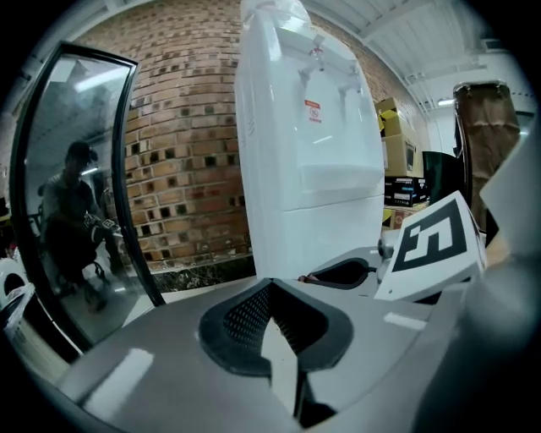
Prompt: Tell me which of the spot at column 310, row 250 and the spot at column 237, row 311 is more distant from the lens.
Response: the spot at column 310, row 250

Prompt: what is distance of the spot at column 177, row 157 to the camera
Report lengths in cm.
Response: approximately 42.8 cm

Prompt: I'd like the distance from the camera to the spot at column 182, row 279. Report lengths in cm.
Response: approximately 49.2 cm

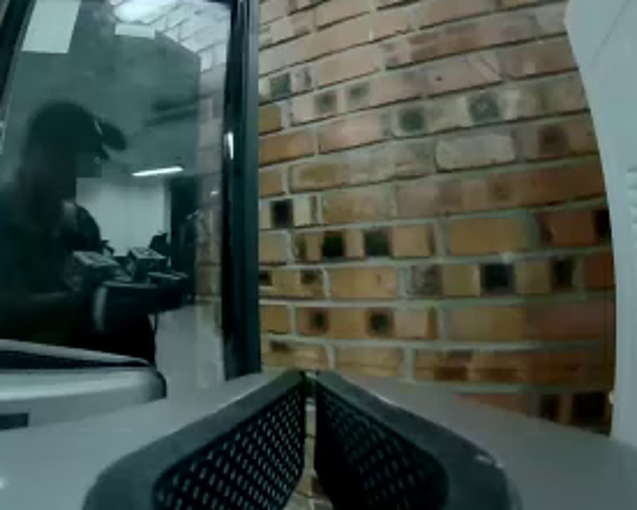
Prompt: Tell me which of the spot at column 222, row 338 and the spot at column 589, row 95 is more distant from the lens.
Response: the spot at column 222, row 338

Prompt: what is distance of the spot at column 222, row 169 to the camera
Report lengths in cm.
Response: approximately 44.0 cm

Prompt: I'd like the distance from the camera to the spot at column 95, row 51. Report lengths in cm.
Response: approximately 37.1 cm

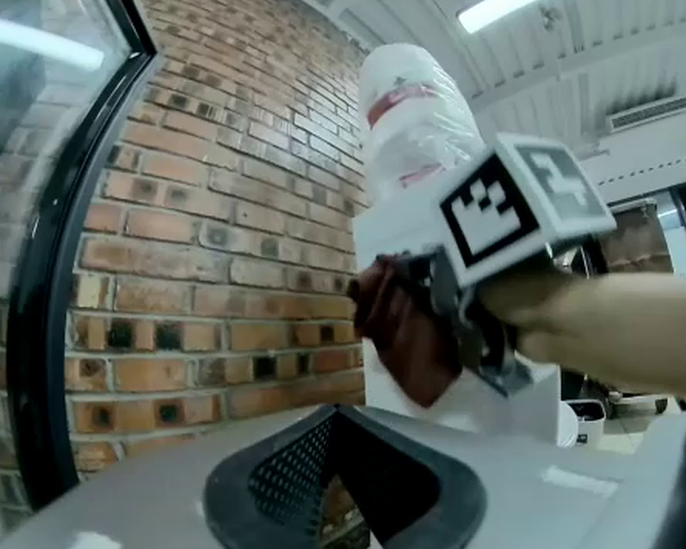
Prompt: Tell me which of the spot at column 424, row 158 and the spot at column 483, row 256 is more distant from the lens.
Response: the spot at column 424, row 158

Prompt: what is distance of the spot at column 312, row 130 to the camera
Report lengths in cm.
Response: approximately 65.2 cm

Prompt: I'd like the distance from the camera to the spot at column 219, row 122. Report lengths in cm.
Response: approximately 43.9 cm

